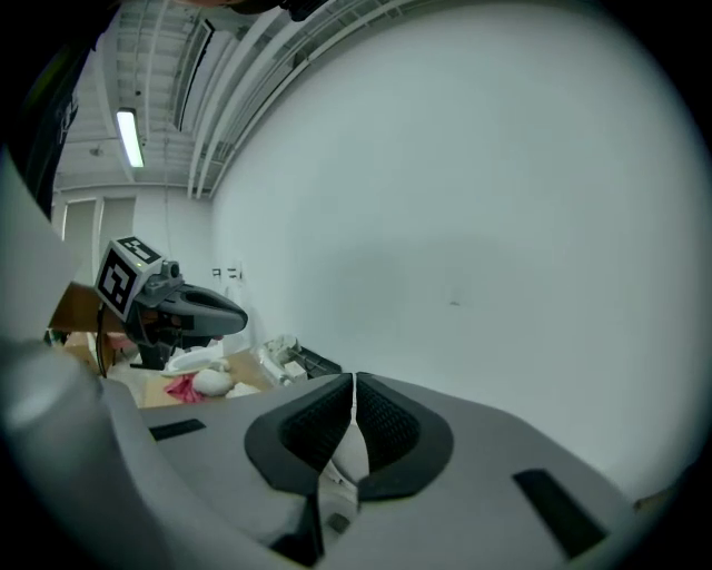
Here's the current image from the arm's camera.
range to the spot at pixel x=325, y=297:
730 mm
range to the spot at pixel x=253, y=291:
1262 mm
the spot at pixel x=225, y=328 depth from viewpoint:
171 mm
shallower of the spot at pixel x=407, y=242 and the spot at pixel x=258, y=224:
the spot at pixel x=407, y=242
depth at the spot at pixel x=391, y=266:
533 mm
